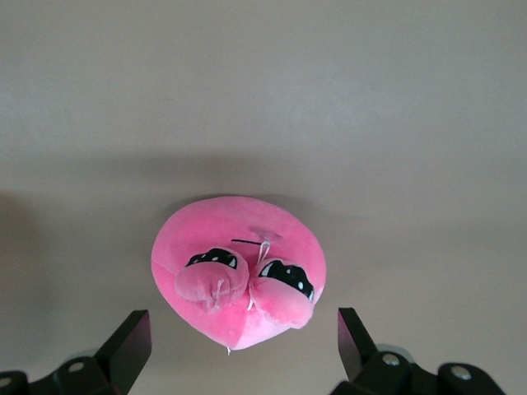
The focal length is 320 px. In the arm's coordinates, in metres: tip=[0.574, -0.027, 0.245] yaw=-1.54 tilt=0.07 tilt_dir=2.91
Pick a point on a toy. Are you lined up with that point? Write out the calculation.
Toy: at (239, 267)
Spot straight below the gripper: (254, 236)
Offset right in the image ≈ -0.010 m
Offset up in the image ≈ -0.008 m
Image right, in the arm's axes = (cos(yaw), sin(yaw)) = (cos(-1.54), sin(-1.54)) = (0.031, -1.000)
Image up, in the arm's axes = (-sin(yaw), cos(yaw)) = (1.000, 0.031)
Move = offset right × image right + offset up × image up = -0.010 × (0.031, -1.000) + (-0.008) × (1.000, 0.031) = (-0.008, 0.010) m
New position = tip + move = (0.574, -0.027) + (-0.008, 0.010) = (0.566, -0.017) m
Distance to move = √((-0.008)² + 0.010²) = 0.013 m
Lined up (within 0.02 m)? 0.013 < 0.02, so yes
